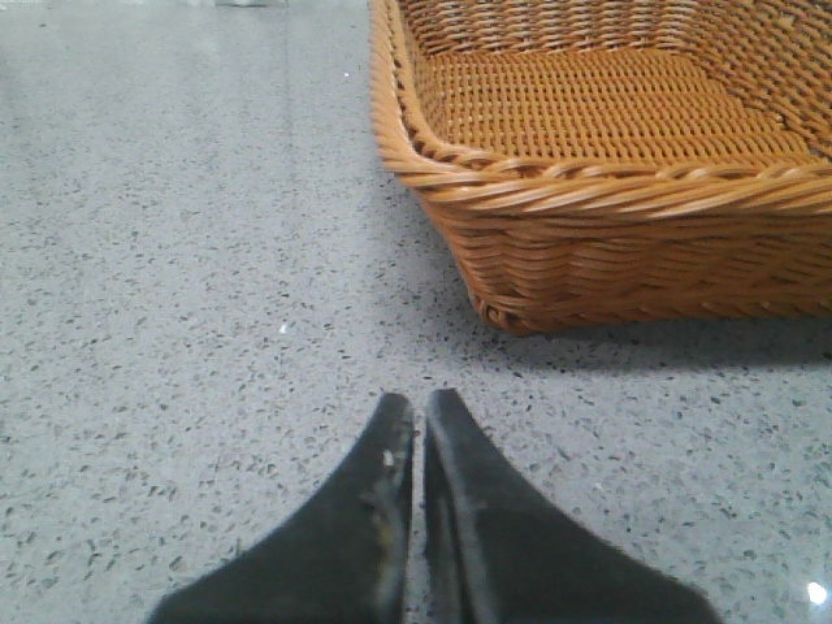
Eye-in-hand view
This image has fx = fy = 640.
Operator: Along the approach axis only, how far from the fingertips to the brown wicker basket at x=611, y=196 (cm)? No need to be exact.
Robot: Approx. 5 centimeters.
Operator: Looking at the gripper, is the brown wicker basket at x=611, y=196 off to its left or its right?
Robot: Right!
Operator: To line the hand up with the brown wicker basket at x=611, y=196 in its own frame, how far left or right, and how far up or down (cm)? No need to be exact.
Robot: 5 centimeters right, 4 centimeters up.
